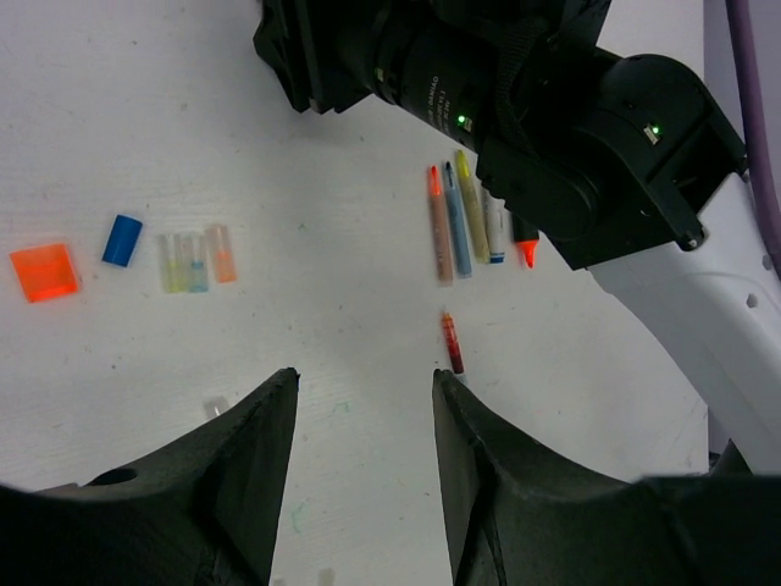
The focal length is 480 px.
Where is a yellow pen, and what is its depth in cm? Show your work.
Location: (472, 208)
Edges: (460, 150), (484, 262)
Size in pixels = sqrt((484 - 460)**2 + (262 - 150)**2) = 115 px
True size ~ 10.5 cm
Distance from the camera = focal length * true size / size in pixels = 480 * 10.5 / 115 = 43.8 cm
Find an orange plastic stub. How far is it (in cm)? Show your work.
Location: (44, 271)
Edges: (37, 248), (53, 298)
Size in pixels = sqrt((53 - 37)**2 + (298 - 248)**2) = 52 px
True size ~ 3.1 cm
Distance from the camera = focal length * true size / size in pixels = 480 * 3.1 / 52 = 28.6 cm
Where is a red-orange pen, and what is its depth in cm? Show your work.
Location: (435, 186)
Edges: (434, 166), (446, 285)
Size in pixels = sqrt((446 - 434)**2 + (285 - 166)**2) = 120 px
True size ~ 10.5 cm
Distance from the camera = focal length * true size / size in pixels = 480 * 10.5 / 120 = 42.0 cm
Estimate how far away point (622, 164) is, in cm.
17.6
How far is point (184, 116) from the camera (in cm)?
31.9
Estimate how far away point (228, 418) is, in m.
0.104
